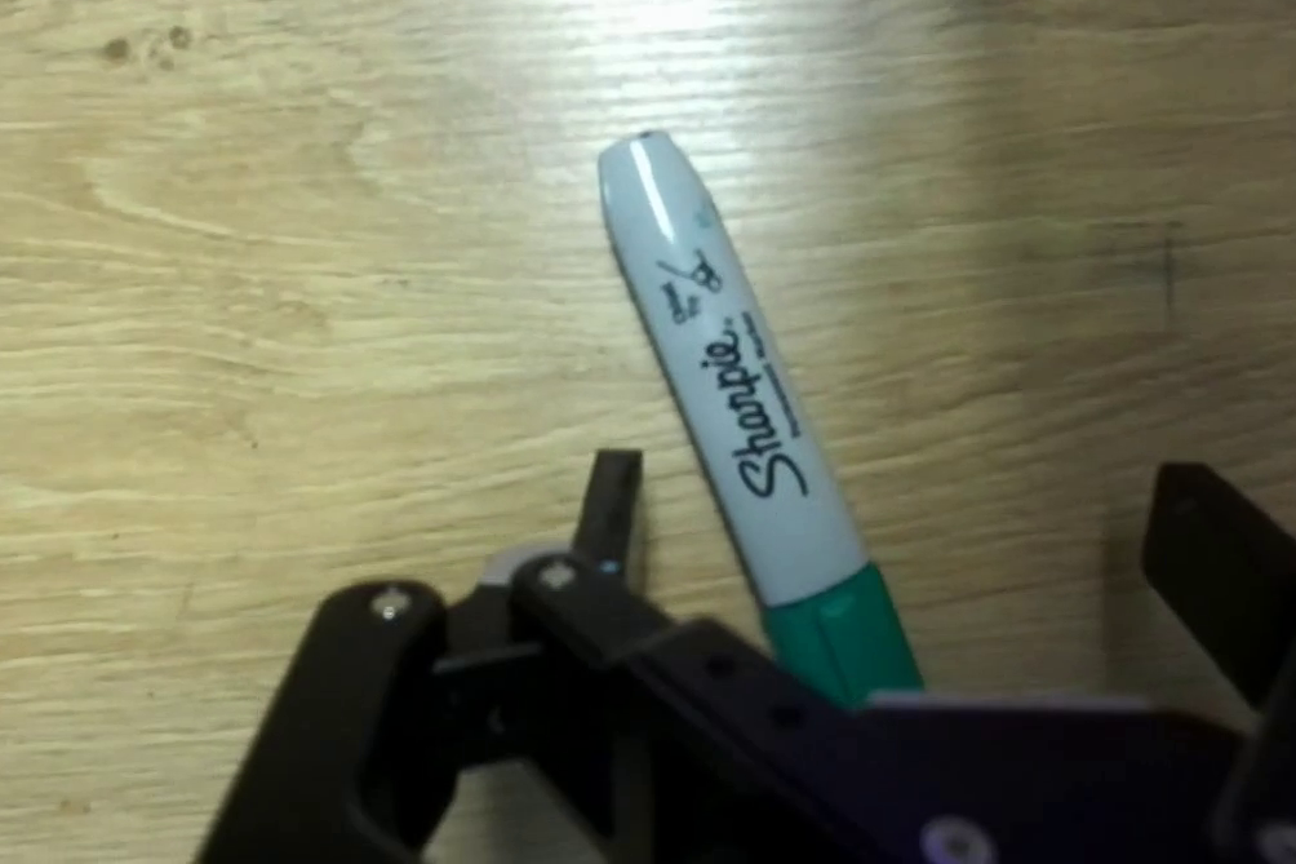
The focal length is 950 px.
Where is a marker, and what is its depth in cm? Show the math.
Pixel: (815, 577)
Edge pixels: (695, 445), (799, 402)
Apparent size = √((799 - 695)² + (445 - 402)²) = 113 px
True size ≈ 2.0 cm
Distance from the camera = focal length × true size / apparent size = 950 × 2.0 / 113 = 16.8 cm
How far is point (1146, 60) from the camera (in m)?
0.19
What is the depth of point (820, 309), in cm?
19.0
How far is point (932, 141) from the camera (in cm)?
18.9
